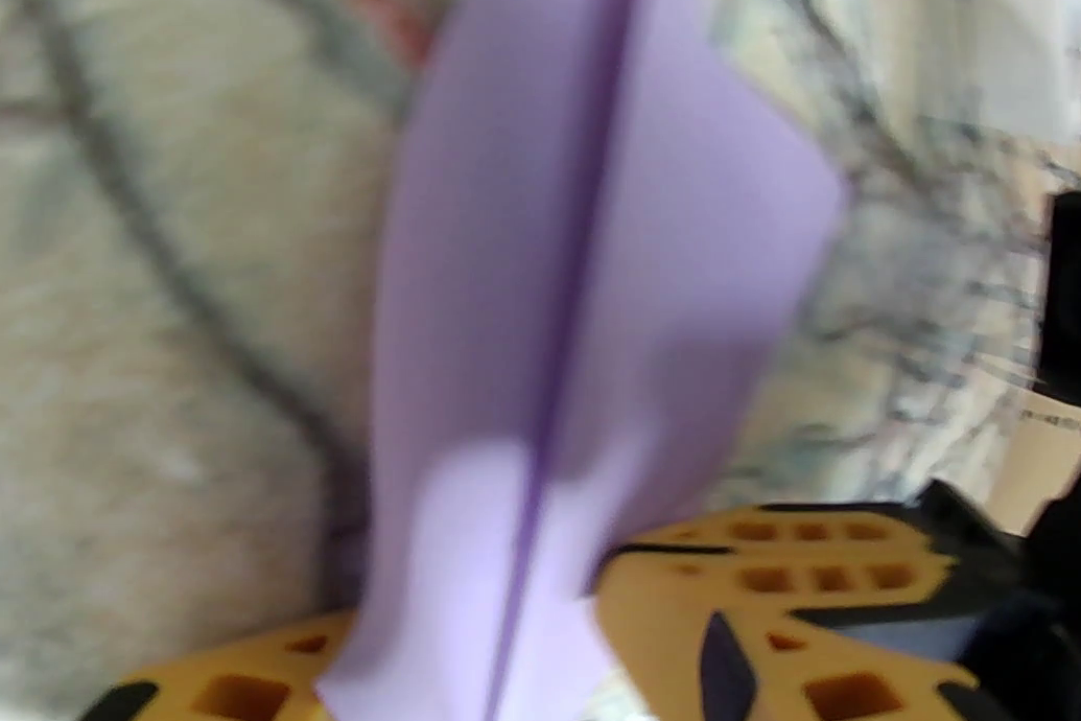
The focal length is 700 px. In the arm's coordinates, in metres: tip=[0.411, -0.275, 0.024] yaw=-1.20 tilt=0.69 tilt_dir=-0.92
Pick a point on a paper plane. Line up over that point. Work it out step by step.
Paper plane: pixel (589, 285)
Where the gripper would land: (460, 578)
Error right in the image ≈ 0.022 m
Error up in the image ≈ 0.043 m
Image right, in the arm's axes = (cos(yaw), sin(yaw)) = (cos(-1.20), sin(-1.20)) = (0.362, -0.932)
Image up, in the arm's axes = (-sin(yaw), cos(yaw)) = (0.932, 0.362)
Move = error right × image right + error up × image up = 0.022 × (0.362, -0.932) + 0.043 × (0.932, 0.362) = (0.048, -0.005) m
Goal = tip + move = (0.411, -0.275) + (0.048, -0.005) = (0.459, -0.280) m
Distance to move = √(0.048² + (-0.005)²) = 0.048 m
Already lined up (within 0.02 m)? 0.048 ≥ 0.02, so no
